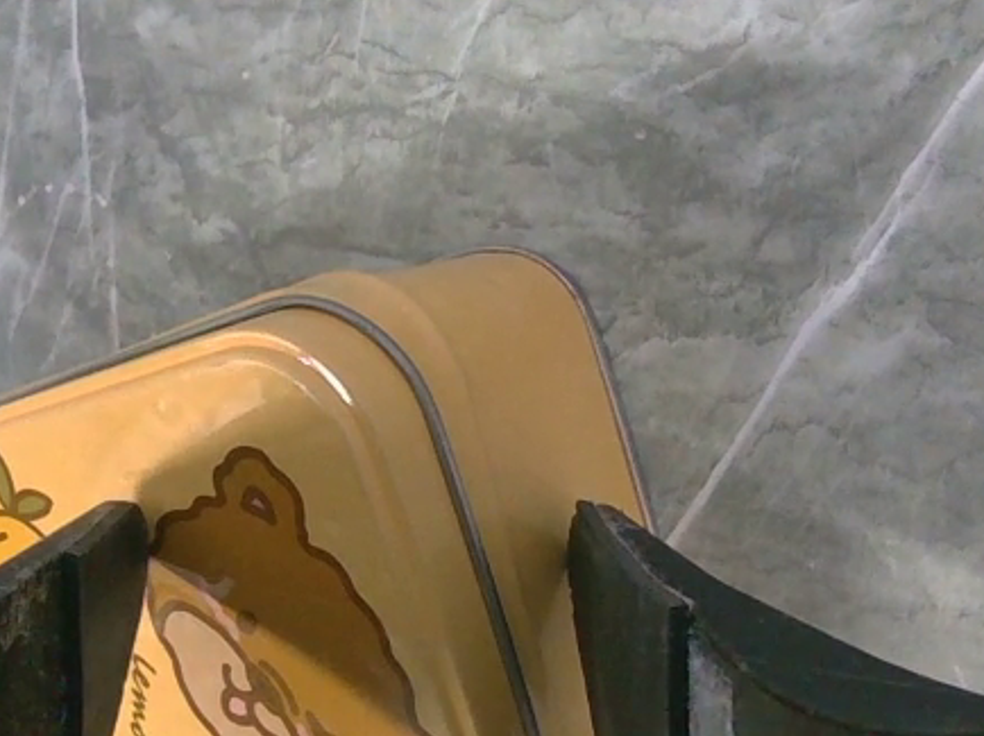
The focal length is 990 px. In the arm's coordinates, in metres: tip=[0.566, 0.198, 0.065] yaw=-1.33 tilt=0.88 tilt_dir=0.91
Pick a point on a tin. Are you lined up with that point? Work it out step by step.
Tin: pixel (354, 438)
Where the gripper would land if lowered vertically: (358, 524)
Error right in the picture ≈ 0.015 m
Error up in the picture ≈ 0.020 m
Picture right, in the arm's axes = (cos(yaw), sin(yaw)) = (cos(-1.33), sin(-1.33)) = (0.238, -0.971)
Picture up, in the arm's axes = (-sin(yaw), cos(yaw)) = (0.971, 0.238)
Move = error right * picture right + error up * picture up = 0.015 * (0.238, -0.971) + 0.020 * (0.971, 0.238) = (0.023, -0.010) m
Goal = tip + move = (0.566, 0.198) + (0.023, -0.010) = (0.589, 0.188) m
Length of the move = sqrt(0.023^2 + (-0.010)^2) = 0.025 m
Lined up (within 0.02 m)? 0.025 >= 0.02, so no
